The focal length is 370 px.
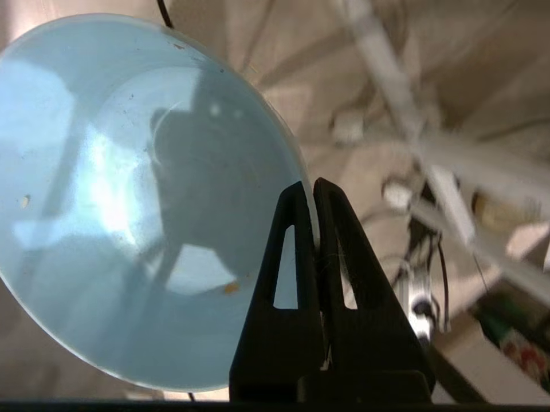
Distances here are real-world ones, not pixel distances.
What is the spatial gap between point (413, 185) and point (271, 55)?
0.346m

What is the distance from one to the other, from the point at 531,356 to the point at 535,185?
657mm

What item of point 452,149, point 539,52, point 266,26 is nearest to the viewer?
point 452,149

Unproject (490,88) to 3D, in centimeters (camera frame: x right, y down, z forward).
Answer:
(37.7, -20.6, 63.7)

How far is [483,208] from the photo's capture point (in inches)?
27.39

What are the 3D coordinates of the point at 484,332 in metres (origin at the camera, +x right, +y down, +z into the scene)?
(0.453, 0.274, 0.785)

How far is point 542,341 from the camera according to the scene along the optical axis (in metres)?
0.704

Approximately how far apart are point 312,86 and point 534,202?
1.047 feet

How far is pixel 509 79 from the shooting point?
2.088 feet

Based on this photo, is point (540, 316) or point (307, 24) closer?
point (307, 24)

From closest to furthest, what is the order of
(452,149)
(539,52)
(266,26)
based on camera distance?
(452,149) → (266,26) → (539,52)

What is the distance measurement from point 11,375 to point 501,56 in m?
0.915

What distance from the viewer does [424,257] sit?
2.398 ft

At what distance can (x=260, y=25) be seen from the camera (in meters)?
0.464

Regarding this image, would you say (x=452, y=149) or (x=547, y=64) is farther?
(x=547, y=64)

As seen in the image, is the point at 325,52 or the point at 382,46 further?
the point at 325,52

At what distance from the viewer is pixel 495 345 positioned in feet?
2.489

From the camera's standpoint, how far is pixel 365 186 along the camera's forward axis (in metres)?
0.627

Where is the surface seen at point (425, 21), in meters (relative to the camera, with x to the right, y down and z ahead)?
(0.222, -0.273, 0.540)

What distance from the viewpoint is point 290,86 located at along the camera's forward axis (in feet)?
1.669

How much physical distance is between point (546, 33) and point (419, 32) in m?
0.272

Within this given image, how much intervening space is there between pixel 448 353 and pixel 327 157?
0.524 meters

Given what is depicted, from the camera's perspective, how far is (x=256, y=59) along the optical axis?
480 millimetres
